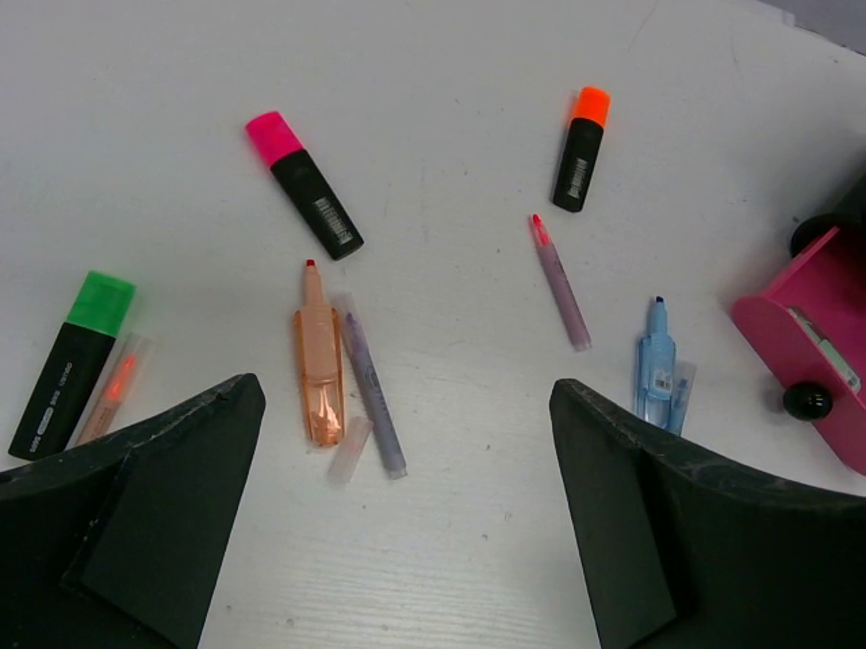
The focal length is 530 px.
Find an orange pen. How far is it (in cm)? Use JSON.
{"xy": [317, 330], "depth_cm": 32.3}
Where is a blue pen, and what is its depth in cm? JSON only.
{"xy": [656, 350], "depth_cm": 38.4}
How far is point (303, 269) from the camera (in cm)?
34.1
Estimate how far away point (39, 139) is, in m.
0.32
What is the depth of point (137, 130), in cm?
33.3
